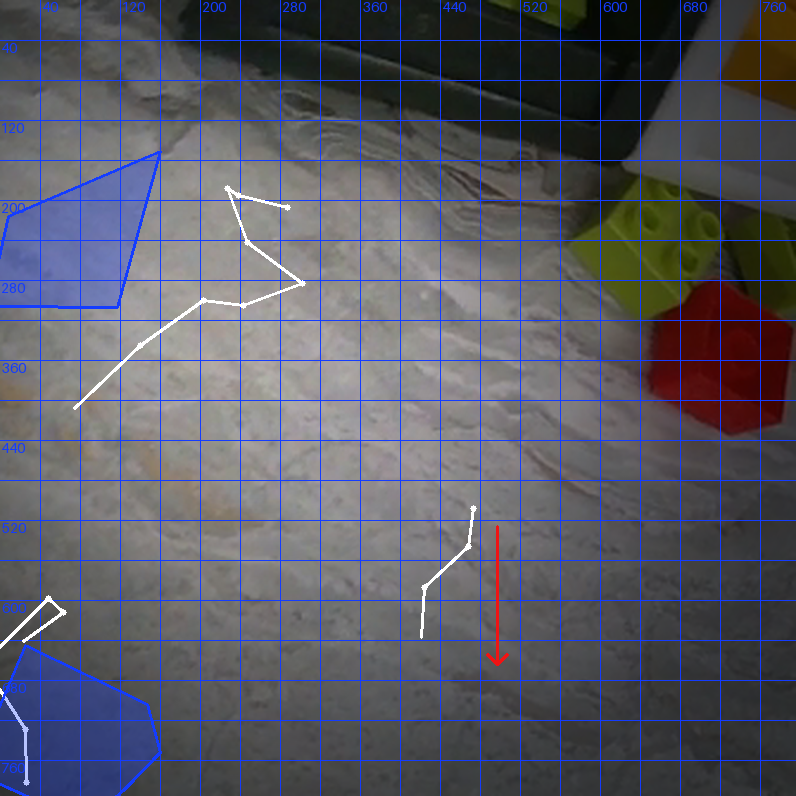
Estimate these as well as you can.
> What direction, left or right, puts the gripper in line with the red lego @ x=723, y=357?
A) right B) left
A)
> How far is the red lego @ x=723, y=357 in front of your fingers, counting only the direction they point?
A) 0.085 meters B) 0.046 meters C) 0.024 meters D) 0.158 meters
D)
